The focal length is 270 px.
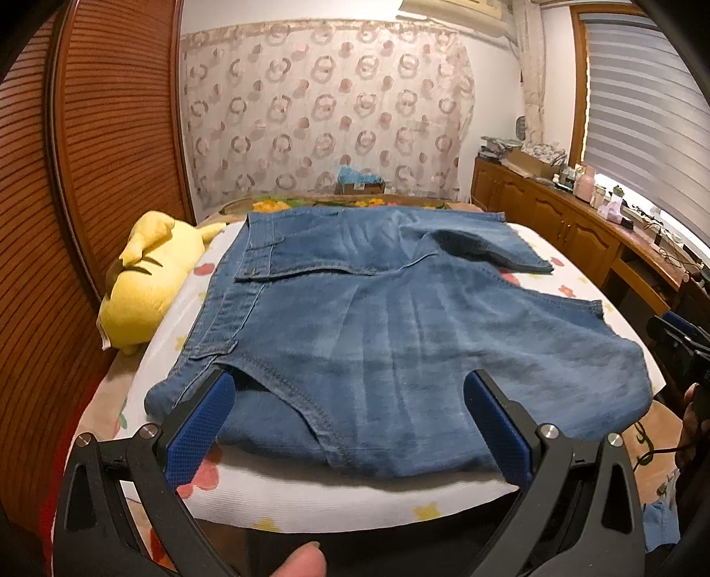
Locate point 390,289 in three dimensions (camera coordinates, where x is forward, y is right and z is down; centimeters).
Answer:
(26.4, 4.2, -0.9)

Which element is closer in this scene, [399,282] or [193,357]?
[193,357]

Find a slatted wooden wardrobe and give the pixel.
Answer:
[88, 177]

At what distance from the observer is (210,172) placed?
175.0cm

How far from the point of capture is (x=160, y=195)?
0.811m

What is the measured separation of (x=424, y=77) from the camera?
1477 mm

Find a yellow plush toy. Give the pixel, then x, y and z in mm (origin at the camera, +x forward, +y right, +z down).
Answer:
(142, 283), at (415, -393, -28)

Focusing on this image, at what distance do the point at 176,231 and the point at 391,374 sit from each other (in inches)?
25.24

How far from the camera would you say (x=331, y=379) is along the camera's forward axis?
18.4 cm

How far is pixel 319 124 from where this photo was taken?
166.7 cm

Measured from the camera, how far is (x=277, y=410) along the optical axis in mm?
164

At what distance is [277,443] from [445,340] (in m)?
0.150

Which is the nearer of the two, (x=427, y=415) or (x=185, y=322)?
(x=427, y=415)

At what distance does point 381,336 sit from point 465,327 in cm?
7.7

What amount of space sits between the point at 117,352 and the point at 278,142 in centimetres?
175.9

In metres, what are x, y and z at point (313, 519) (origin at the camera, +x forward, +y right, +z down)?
(0.126, -0.021, 0.137)

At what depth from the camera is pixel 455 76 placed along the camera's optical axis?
145.8 cm

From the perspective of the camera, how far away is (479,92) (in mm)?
1531

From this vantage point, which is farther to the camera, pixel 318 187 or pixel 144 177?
pixel 318 187
